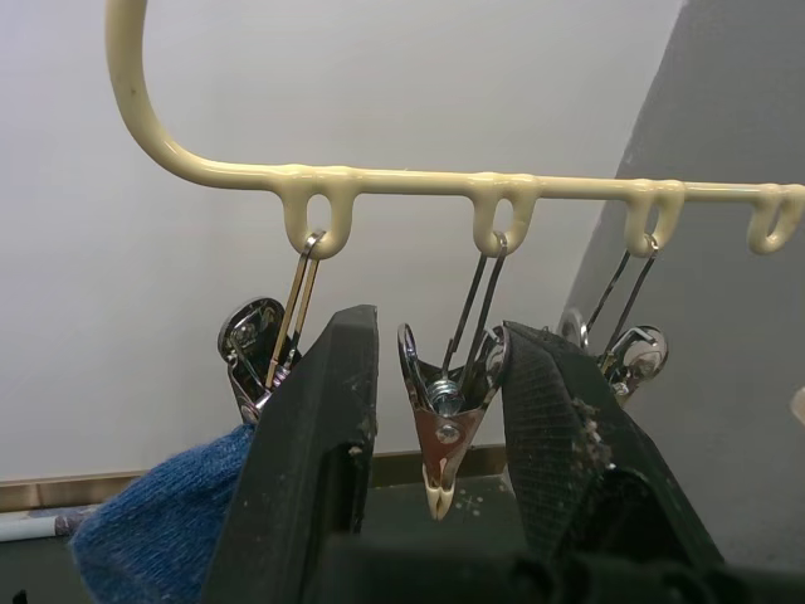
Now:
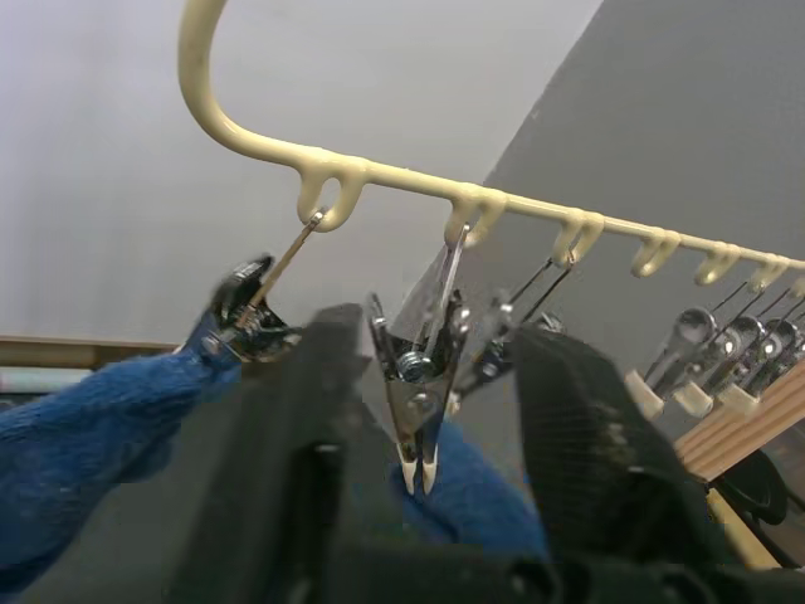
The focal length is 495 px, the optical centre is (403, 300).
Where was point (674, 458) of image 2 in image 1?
on the gripper
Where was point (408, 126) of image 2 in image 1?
hidden
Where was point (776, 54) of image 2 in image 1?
out of view
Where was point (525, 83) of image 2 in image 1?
[617, 122]
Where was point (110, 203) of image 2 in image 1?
hidden
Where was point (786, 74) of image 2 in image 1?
out of view
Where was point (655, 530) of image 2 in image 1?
on the gripper
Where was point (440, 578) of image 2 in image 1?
on the gripper
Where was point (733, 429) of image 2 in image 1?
out of view
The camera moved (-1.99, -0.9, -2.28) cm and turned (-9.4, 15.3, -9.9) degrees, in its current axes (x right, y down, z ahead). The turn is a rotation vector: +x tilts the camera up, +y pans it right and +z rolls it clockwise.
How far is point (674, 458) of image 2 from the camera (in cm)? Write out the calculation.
Match in image 1: it moves with the camera, so can't triangulate
Depth by eye ≈ 6.8 cm
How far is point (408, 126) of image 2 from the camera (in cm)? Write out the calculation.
Match in image 1: hidden, so can't triangulate
Depth by eye ≈ 89.1 cm
